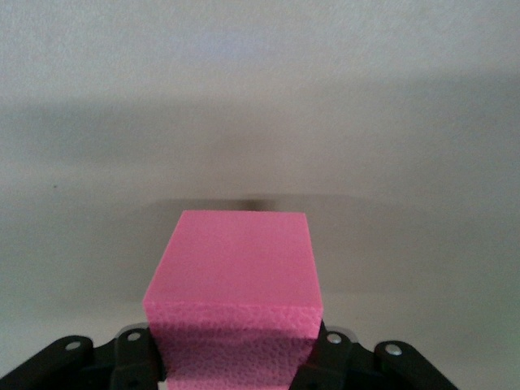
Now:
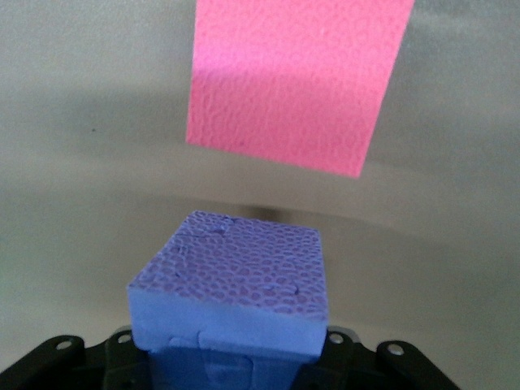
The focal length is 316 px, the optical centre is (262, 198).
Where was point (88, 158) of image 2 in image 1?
[55, 212]
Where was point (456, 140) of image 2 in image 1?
[375, 146]
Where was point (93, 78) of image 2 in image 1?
[45, 142]
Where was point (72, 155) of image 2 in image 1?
[40, 212]
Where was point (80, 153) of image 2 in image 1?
[47, 209]
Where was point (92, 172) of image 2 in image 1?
[61, 224]
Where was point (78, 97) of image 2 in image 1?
[35, 160]
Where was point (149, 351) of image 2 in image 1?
on the gripper
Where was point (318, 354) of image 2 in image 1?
on the gripper
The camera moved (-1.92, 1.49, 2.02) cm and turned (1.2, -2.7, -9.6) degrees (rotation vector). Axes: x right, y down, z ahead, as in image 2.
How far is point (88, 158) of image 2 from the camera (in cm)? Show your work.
In image 1: (55, 212)
Lens distortion: small
Corrected for the turn = (55, 212) rotated by (-1.2, 2.7, 9.6) degrees = (76, 186)
Shift in y = 186 − 158 = 28 px
Pixels from centre = 186 − 198 = -12 px
Depth = (focal length × move down − pixels from centre × move ahead) ÷ shift = (316 × 1.49 − (-12) × 2.02) ÷ 28 = (470.84 − (-24.24)) ÷ 28 = 495.08 ÷ 28 = 17.7 cm
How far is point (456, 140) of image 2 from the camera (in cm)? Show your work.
In image 1: (375, 146)
Lens distortion: small
Corrected for the turn = (375, 146) rotated by (-1.2, 2.7, 9.6) degrees = (398, 173)
Shift in x = 398 − 456 = -58 px
Pixels from centre = 398 − 262 = 136 px
Depth = (focal length × move right − pixels from centre × move ahead) ÷ shift = (316 × (-1.92) − 136 × 2.02) ÷ (-58) = (-606.72 − 274.72) ÷ (-58) = -881.44 ÷ (-58) = 15.2 cm
